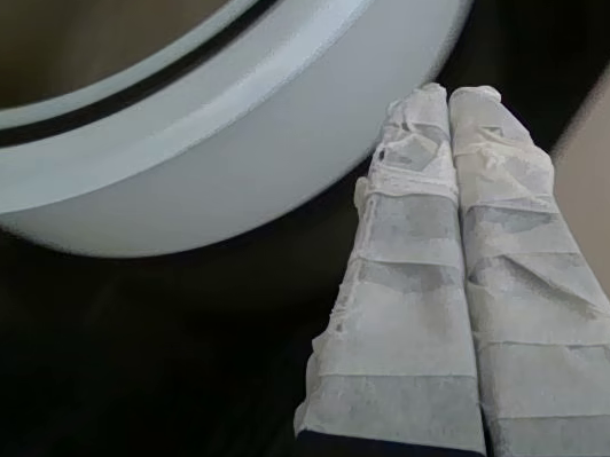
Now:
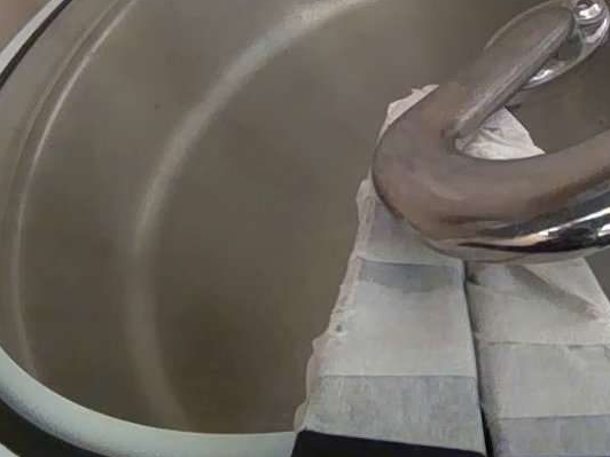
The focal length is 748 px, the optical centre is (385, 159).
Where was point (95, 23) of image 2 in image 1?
out of view
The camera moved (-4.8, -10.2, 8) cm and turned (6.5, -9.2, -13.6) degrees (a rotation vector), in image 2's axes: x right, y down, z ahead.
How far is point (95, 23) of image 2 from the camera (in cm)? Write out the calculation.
Same point in image 1: out of view, so can't triangulate
Depth ≈ 33.9 cm
